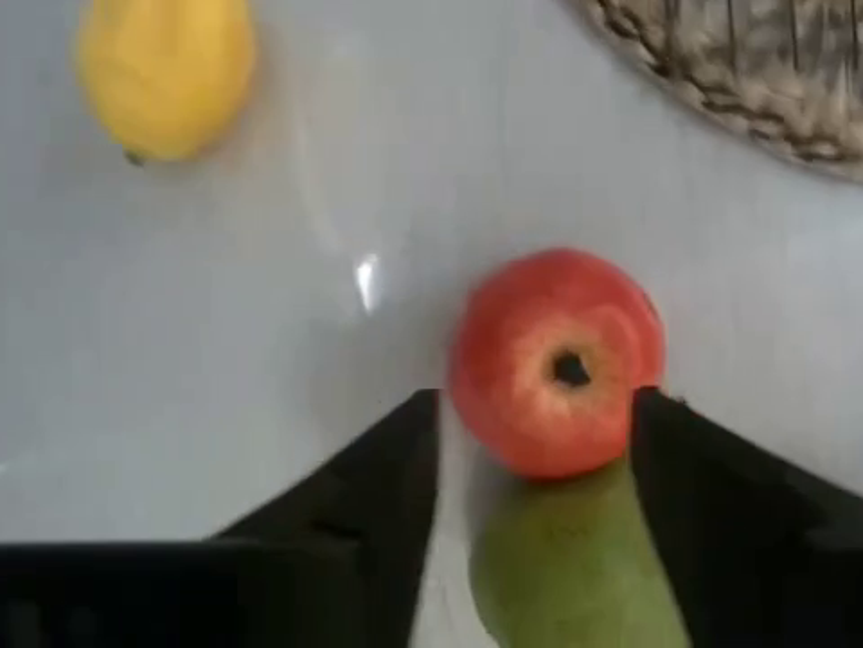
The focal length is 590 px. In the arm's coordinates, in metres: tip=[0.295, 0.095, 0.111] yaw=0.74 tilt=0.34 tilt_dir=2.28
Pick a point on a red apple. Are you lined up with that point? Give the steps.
Red apple: pixel (556, 360)
Going straight down, the gripper lands at: (522, 374)
Offset right in the picture ≈ 0.010 m
Offset up in the picture ≈ 0.004 m
Picture right, in the arm's axes = (cos(yaw), sin(yaw)) = (cos(0.74), sin(0.74)) = (0.738, 0.674)
Picture up, in the arm's axes = (-sin(yaw), cos(yaw)) = (-0.674, 0.738)
Move = offset right * picture right + offset up * picture up = 0.010 * (0.738, 0.674) + 0.004 * (-0.674, 0.738) = (0.005, 0.010) m
New position = tip + move = (0.295, 0.095) + (0.005, 0.010) = (0.300, 0.105) m
Length of the move = sqrt(0.005^2 + 0.010^2) = 0.011 m
Lined up (within 0.02 m)? 0.011 < 0.02, so yes
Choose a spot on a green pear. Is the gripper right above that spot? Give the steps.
Green pear: pixel (561, 567)
Going straight down, the gripper lands at: (522, 374)
Offset right in the picture ≈ 0.010 m
Offset up in the picture ≈ -0.053 m
Picture right, in the arm's axes = (cos(yaw), sin(yaw)) = (cos(0.74), sin(0.74)) = (0.738, 0.674)
Picture up, in the arm's axes = (-sin(yaw), cos(yaw)) = (-0.674, 0.738)
Move = offset right * picture right + offset up * picture up = 0.010 * (0.738, 0.674) + (-0.053) * (-0.674, 0.738) = (0.043, -0.032) m
New position = tip + move = (0.295, 0.095) + (0.043, -0.032) = (0.338, 0.063) m
Length of the move = sqrt(0.043^2 + (-0.032)^2) = 0.054 m
Lined up (within 0.02 m)? 0.054 >= 0.02, so no
